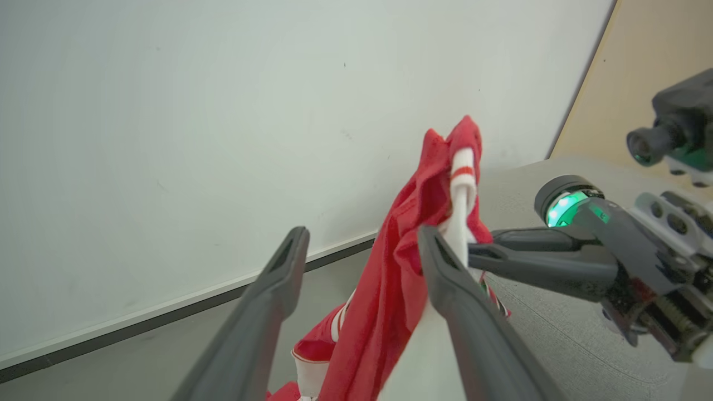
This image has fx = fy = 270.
### Work out whether point 187,28 or point 351,95 is the more distant one. Tell me briefly.
That would be point 351,95.

### Checking: how far is point 249,150 from point 204,92? Tell me briefly.
Close to 0.140 meters.

### How distant is point 189,356 from point 187,28? Tell me briefly.
My estimate is 0.675 meters.

### depth of point 557,288
Tell me briefly.
0.138 meters.

### Is the separation between point 204,92 and the camera under 0.4 meters?
No

### I'd like to know the distance between point 120,177 and point 351,95. Tell me briefly.
Roughly 0.516 meters.

### distance camera point 189,356
Tell me briefly.
Roughly 0.609 meters.

### what depth is point 120,177 at
Tell me briefly.
Its depth is about 0.481 meters.

